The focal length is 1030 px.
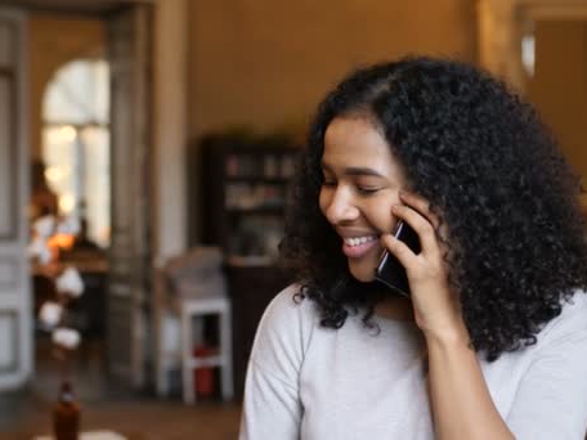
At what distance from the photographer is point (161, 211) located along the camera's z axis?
30.0 ft

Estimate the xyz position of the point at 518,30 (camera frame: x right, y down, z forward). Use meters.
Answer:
(2.31, -1.95, 10.52)

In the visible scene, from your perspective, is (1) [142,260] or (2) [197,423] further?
(1) [142,260]

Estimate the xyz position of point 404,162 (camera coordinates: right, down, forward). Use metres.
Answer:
(0.16, -0.08, 1.47)

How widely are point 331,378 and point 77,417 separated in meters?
2.03

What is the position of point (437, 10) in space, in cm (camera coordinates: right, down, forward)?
(145, -212, 1037)

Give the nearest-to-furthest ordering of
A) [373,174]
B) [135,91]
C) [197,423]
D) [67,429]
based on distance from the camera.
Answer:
[373,174] < [67,429] < [197,423] < [135,91]

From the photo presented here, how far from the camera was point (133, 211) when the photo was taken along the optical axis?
30.6 feet

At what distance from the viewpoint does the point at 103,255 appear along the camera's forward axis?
1539 centimetres

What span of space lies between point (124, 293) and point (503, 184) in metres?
8.26

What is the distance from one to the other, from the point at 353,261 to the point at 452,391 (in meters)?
0.24

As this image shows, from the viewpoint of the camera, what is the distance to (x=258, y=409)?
1.56 m

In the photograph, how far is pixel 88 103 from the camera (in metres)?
17.4

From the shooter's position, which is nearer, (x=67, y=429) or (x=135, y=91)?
(x=67, y=429)

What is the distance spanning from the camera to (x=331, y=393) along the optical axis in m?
1.51

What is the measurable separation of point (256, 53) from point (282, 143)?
3.23 ft

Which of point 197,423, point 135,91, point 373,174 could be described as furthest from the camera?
point 135,91

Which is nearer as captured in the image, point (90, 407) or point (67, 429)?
point (67, 429)

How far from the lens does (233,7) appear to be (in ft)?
31.2

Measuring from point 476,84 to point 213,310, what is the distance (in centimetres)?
723

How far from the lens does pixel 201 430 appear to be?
287 inches

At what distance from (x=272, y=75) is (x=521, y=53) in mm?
2701

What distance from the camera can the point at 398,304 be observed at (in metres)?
1.59
